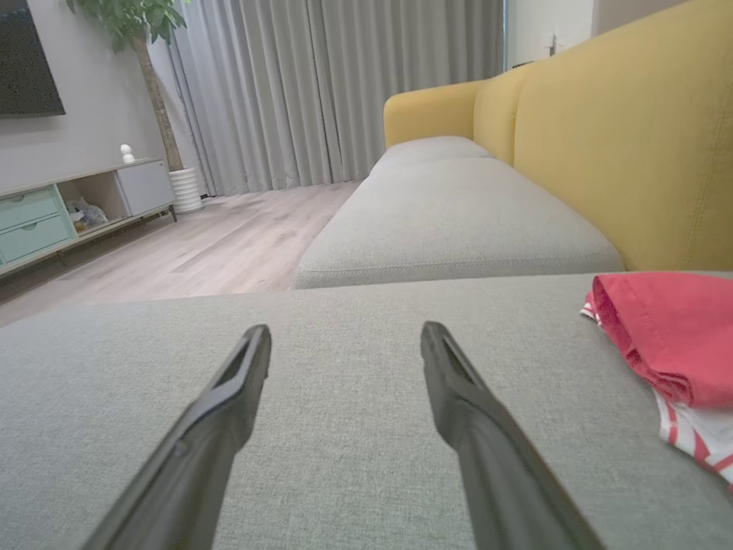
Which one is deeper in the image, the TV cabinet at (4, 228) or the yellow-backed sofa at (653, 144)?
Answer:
The TV cabinet is more distant.
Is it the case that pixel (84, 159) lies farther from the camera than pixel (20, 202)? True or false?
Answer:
true
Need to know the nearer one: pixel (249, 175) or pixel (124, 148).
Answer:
Pixel (124, 148) is the nearer one.
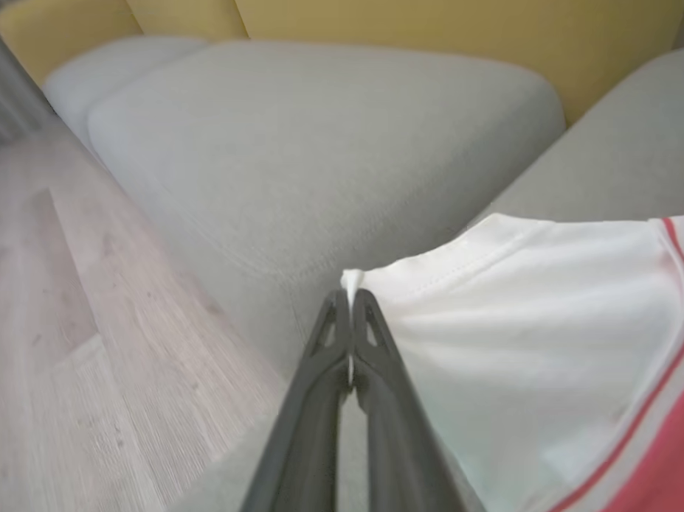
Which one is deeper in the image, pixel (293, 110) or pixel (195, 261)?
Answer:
Pixel (293, 110) is more distant.
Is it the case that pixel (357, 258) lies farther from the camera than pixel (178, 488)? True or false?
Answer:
false
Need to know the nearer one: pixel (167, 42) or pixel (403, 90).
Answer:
Pixel (403, 90) is the nearer one.
